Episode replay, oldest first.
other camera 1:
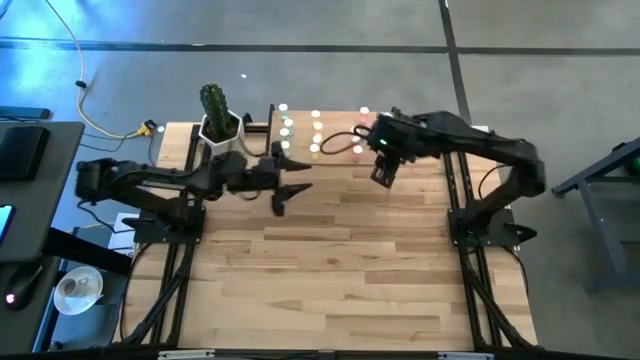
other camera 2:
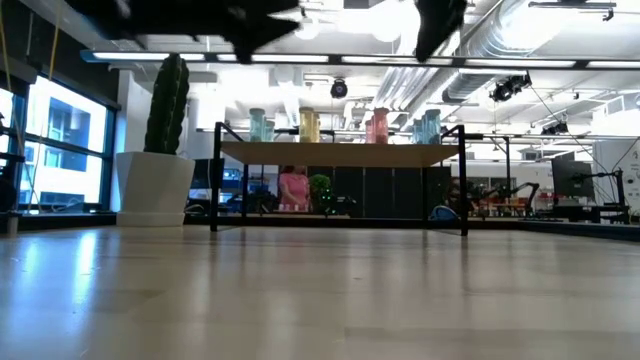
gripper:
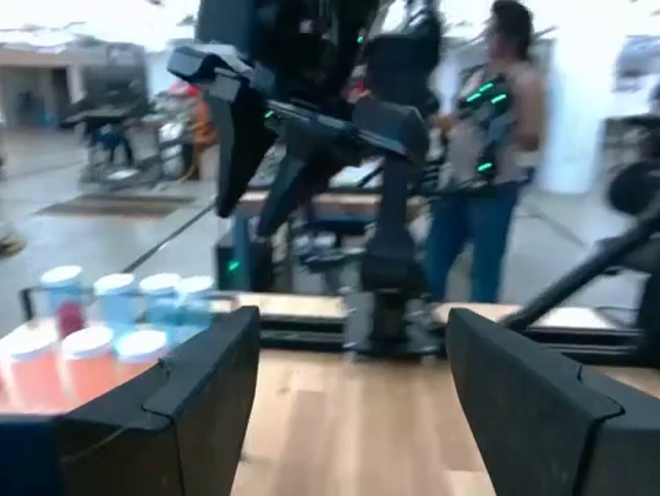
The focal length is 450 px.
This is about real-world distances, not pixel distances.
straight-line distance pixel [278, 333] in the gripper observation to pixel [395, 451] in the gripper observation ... 0.26 metres
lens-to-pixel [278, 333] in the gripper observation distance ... 0.65 metres
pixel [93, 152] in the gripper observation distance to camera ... 5.23 metres
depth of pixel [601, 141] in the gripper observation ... 4.69 metres
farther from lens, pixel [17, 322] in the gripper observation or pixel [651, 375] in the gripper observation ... pixel [17, 322] in the gripper observation
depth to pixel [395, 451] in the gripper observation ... 0.46 metres
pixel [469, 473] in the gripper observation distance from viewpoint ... 0.43 metres
